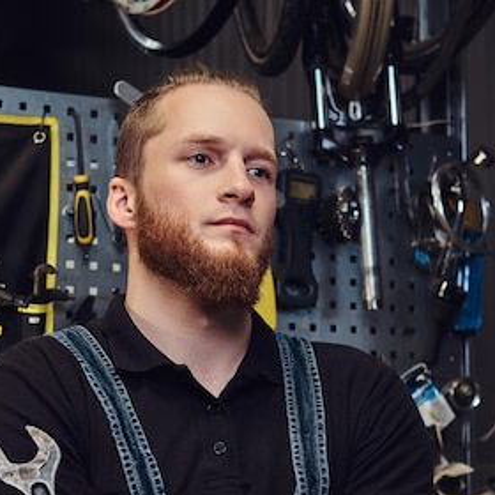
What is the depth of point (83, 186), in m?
3.553
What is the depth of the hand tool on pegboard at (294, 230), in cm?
369.1
